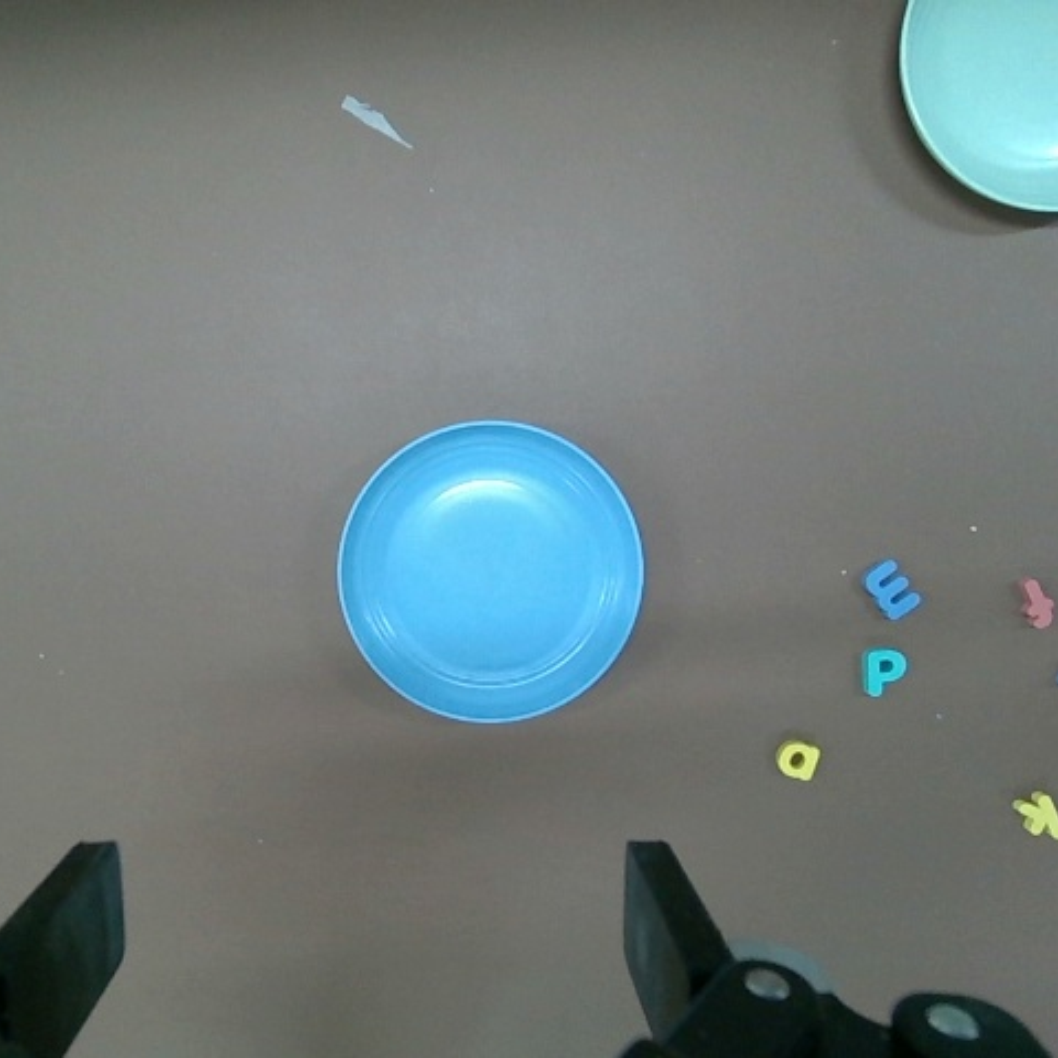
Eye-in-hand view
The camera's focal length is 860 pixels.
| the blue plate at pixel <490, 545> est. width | 0.20 meters. |
